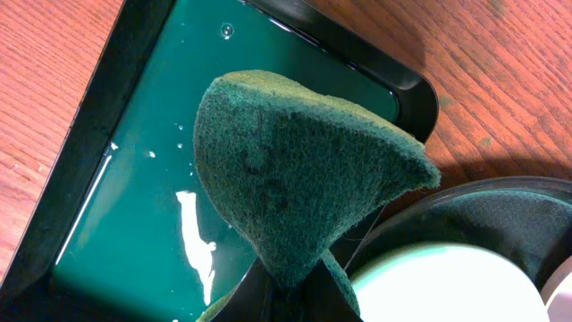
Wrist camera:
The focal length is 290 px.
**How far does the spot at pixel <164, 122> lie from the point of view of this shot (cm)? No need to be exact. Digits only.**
20

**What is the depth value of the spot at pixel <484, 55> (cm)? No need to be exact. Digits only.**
22

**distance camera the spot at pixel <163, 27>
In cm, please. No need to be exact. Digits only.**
19

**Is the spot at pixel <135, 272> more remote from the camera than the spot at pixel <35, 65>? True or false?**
true

